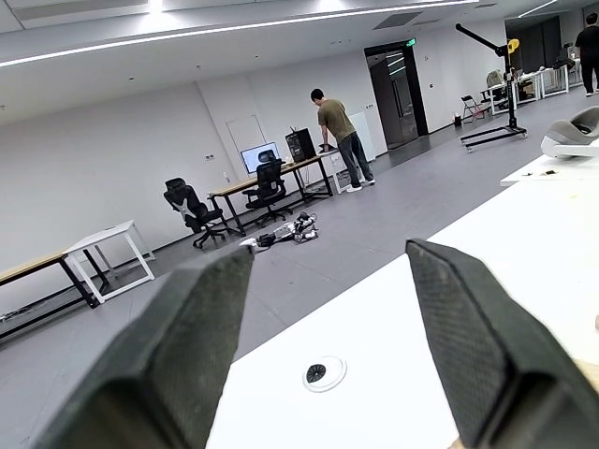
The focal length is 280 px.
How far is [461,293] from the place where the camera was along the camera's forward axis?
6.5 cm

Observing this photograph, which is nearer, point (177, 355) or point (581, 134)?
point (177, 355)

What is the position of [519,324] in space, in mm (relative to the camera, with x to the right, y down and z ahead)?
(42, 17, 56)

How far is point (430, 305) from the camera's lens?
82 millimetres

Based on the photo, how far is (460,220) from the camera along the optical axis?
0.655 meters

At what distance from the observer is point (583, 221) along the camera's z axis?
49.5 cm

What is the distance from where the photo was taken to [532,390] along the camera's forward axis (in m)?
0.049

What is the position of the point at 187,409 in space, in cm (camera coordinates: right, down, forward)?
(-2.7, 3.7, 6.1)

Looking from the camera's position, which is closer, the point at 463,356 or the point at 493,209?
the point at 463,356

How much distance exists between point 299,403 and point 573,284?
15.27 inches

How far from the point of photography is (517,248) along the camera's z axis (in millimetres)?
490

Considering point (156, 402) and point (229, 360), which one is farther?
point (229, 360)

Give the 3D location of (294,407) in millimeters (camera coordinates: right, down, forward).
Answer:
(-20, 205, 347)

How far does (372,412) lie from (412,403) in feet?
0.143

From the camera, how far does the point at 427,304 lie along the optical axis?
8.5cm

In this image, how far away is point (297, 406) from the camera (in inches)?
13.64

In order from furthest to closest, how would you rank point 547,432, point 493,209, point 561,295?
point 493,209
point 561,295
point 547,432

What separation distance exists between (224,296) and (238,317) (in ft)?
0.041

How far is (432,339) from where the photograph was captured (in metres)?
0.083

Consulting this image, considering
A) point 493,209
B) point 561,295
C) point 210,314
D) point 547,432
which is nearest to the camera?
point 547,432

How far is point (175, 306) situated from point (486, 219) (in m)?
0.701

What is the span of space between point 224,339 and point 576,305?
0.438 meters

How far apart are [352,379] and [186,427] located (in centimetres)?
33.8
